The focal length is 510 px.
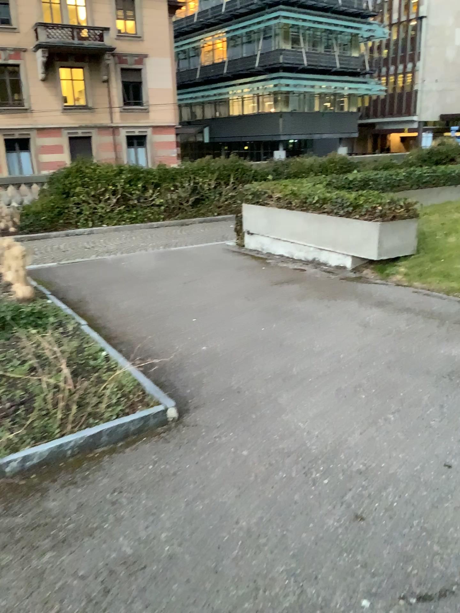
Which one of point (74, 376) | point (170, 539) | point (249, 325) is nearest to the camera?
point (170, 539)

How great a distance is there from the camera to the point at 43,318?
4109 mm

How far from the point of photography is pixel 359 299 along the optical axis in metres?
4.65

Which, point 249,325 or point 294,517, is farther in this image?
point 249,325

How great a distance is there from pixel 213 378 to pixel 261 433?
74 centimetres

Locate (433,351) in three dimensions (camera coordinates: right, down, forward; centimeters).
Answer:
(140, 36, 346)

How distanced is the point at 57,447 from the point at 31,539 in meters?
0.53

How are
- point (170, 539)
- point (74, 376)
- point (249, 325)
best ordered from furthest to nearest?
point (249, 325), point (74, 376), point (170, 539)

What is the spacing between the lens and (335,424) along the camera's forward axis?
2.63 metres

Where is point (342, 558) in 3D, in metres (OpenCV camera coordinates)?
(0.40, 0.91, 1.80)

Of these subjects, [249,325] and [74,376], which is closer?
[74,376]

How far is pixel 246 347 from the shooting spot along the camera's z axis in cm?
372

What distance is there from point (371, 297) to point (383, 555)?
10.3 ft

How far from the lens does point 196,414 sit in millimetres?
2799

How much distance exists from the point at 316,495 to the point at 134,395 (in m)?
1.27

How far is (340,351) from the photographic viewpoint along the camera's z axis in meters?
3.54

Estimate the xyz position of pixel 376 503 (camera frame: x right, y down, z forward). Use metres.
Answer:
(0.60, 0.82, 2.06)

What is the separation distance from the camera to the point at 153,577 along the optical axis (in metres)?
1.75

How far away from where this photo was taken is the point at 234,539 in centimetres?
190

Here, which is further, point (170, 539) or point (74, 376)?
point (74, 376)

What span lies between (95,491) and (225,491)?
1.84ft

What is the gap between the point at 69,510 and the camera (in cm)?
208

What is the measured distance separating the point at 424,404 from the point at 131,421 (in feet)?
5.17
